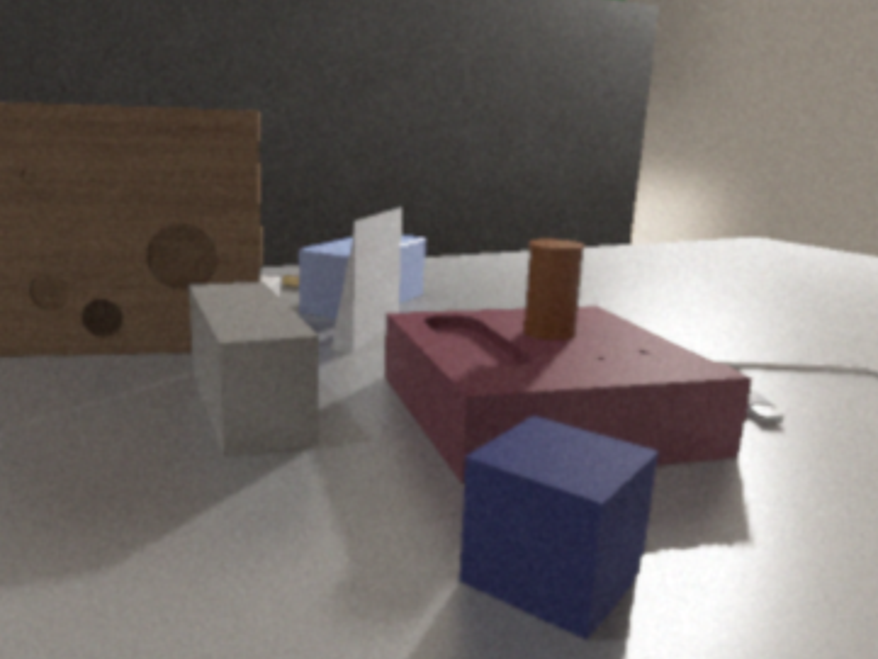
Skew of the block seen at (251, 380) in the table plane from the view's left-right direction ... 66°
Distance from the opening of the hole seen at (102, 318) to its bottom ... 21 mm
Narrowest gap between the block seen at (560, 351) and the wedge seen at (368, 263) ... 50 mm
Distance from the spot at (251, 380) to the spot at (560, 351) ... 148 mm
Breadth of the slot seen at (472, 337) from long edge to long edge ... 33 mm
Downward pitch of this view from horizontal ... 15°
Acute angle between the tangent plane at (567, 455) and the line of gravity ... 90°
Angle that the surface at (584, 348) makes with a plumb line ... 89°
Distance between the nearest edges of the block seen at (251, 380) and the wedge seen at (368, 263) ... 53 mm
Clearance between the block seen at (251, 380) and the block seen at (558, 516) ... 107 mm
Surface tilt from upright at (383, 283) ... 0°
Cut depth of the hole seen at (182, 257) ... 12 mm
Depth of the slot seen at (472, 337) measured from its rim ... 8 mm
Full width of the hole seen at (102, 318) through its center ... 25 mm
